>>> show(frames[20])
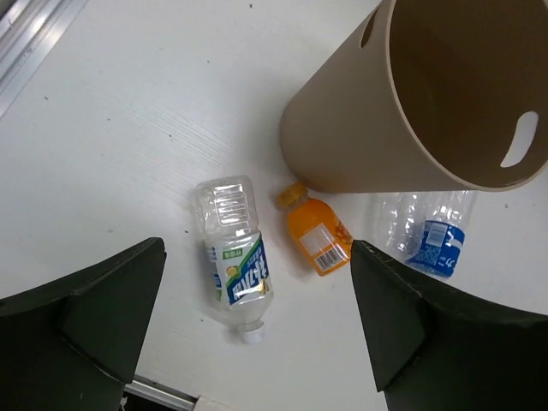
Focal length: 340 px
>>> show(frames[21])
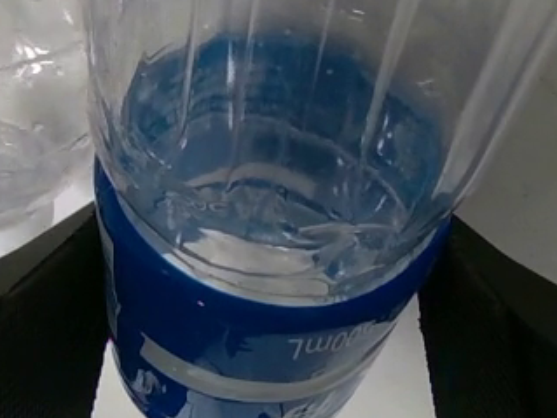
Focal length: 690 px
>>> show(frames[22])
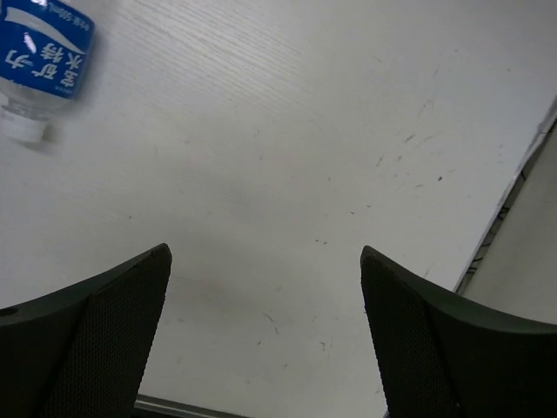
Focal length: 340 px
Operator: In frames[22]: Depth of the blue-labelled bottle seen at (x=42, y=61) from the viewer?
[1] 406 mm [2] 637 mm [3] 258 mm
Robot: 3
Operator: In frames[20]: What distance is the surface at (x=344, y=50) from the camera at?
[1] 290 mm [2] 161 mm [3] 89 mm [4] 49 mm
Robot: 1
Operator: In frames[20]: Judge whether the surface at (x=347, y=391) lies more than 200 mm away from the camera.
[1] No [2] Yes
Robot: 2
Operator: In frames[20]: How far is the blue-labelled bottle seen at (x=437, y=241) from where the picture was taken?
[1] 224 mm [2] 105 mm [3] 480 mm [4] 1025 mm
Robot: 3
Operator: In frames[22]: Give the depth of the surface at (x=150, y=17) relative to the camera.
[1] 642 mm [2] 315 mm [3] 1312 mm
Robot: 2
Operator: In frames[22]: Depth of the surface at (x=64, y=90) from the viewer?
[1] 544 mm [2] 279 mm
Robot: 2
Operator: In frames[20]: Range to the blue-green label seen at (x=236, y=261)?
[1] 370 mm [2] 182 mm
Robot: 1
